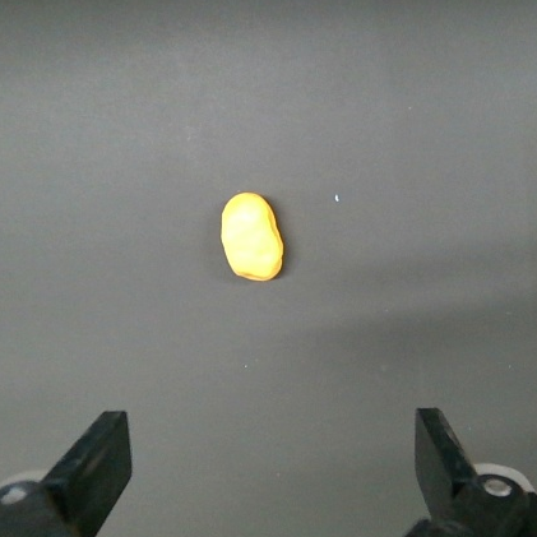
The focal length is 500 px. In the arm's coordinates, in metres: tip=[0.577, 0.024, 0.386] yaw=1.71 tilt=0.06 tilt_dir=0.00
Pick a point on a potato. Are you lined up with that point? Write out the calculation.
Potato: at (251, 237)
Going straight down, the gripper lands at: (299, 258)
Offset right in the picture ≈ -0.047 m
Offset up in the picture ≈ 0.029 m
Picture right, in the arm's axes = (cos(yaw), sin(yaw)) = (cos(1.71), sin(1.71)) = (-0.139, 0.990)
Picture up, in the arm's axes = (-sin(yaw), cos(yaw)) = (-0.990, -0.139)
Move = offset right · picture right + offset up · picture up = -0.047 · (-0.139, 0.990) + 0.029 · (-0.990, -0.139) = (-0.022, -0.051) m
Goal = tip + move = (0.577, 0.024) + (-0.022, -0.051) = (0.555, -0.027) m
Distance to move = √((-0.022)² + (-0.051)²) = 0.056 m
Lined up (within 0.02 m)? 0.056 ≥ 0.02, so no
